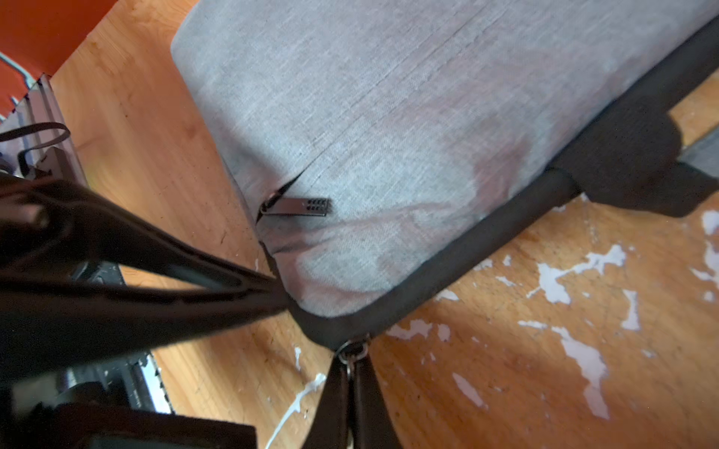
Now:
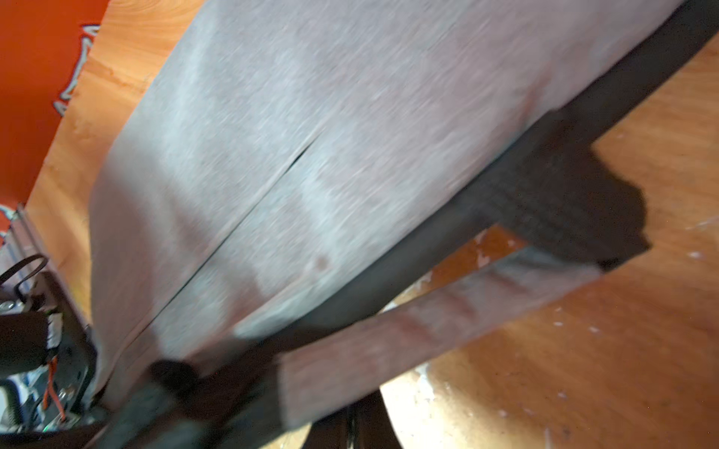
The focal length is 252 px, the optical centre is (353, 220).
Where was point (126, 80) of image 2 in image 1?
out of view
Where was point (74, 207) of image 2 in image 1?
[113, 88]
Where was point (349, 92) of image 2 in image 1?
out of view
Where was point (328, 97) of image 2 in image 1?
out of view
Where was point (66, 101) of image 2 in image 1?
out of view
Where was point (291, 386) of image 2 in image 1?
moved
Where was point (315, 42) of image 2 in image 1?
out of view
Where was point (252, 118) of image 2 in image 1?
out of view
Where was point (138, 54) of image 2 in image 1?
out of view
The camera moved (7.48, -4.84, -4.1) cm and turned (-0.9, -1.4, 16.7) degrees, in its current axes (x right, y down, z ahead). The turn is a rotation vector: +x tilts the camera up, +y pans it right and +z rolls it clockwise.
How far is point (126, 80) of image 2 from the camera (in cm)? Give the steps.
Match in image 1: out of view, so can't triangulate
Estimated depth ≈ 35.7 cm
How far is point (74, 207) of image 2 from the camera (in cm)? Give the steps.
Match in image 1: (113, 88)
Lens distortion: small, but non-square pixels can throw off triangulation
Estimated depth ≈ 35.6 cm
